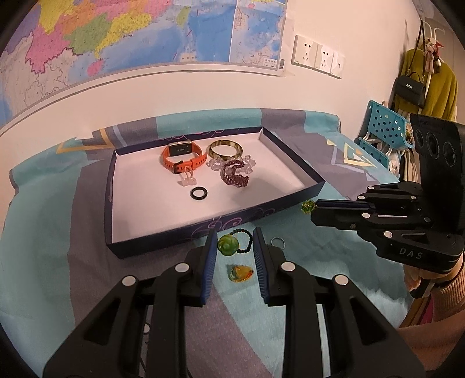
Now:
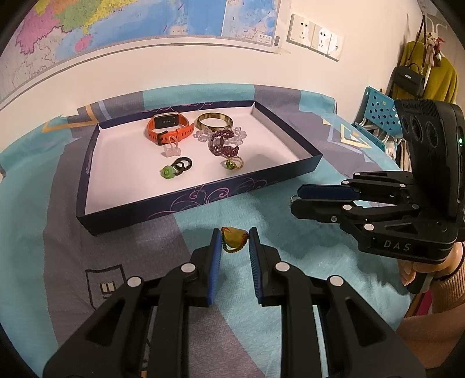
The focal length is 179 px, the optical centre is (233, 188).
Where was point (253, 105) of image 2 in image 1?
[260, 131]
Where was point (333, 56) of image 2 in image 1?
[336, 74]
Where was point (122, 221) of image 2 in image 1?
[148, 247]
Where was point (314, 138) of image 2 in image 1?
[318, 162]
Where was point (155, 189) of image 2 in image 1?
[176, 218]
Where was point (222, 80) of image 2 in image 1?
[230, 105]
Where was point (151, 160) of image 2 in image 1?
[169, 189]
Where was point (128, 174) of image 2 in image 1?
[149, 203]
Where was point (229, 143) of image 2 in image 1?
[240, 172]
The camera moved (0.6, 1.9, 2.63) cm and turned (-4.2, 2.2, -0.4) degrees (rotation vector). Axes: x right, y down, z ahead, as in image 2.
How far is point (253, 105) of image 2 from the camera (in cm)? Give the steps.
Match in image 1: (260, 131)
Lens distortion: too large to triangulate
Depth ~ 33.4 cm
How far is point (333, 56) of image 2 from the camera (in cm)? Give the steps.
Match in image 1: (336, 74)
Lens distortion: too large to triangulate
Depth ~ 40.0 cm
